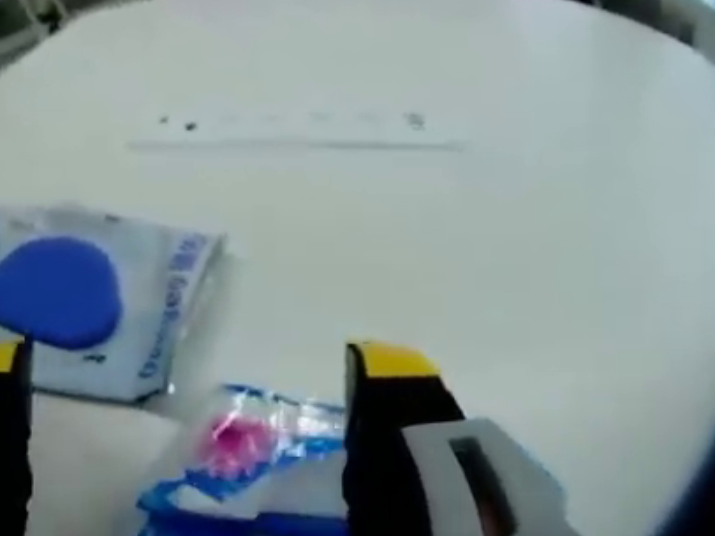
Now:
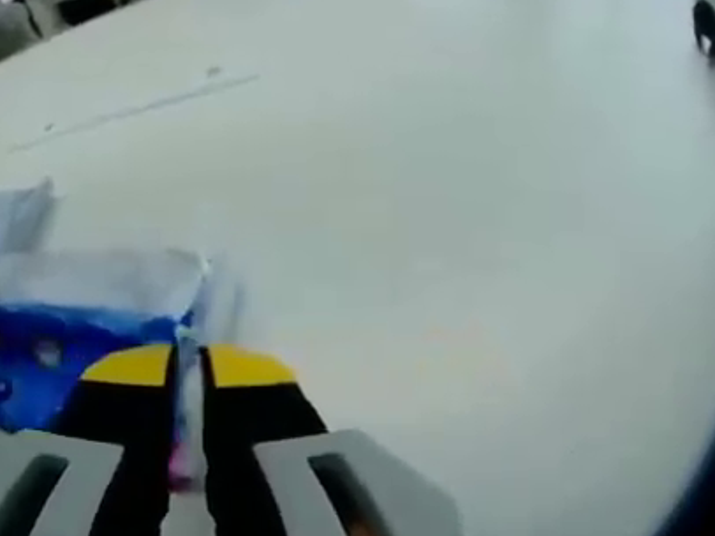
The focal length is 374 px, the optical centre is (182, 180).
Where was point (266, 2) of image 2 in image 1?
[440, 36]
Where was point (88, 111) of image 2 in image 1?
[248, 122]
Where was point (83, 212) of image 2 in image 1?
[271, 297]
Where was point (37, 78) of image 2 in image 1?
[156, 45]
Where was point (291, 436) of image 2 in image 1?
on the gripper
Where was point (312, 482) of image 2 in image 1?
on the gripper
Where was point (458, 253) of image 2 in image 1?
out of view
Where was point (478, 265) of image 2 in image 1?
out of view
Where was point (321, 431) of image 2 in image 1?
on the gripper
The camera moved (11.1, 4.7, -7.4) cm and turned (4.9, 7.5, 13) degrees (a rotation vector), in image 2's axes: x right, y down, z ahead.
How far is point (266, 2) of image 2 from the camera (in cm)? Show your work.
Match in image 1: (440, 36)
Lens distortion: too large to triangulate
Depth ≈ 50.3 cm
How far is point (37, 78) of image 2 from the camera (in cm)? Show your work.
Match in image 1: (156, 45)
Lens distortion: too large to triangulate
Depth ≈ 62.5 cm
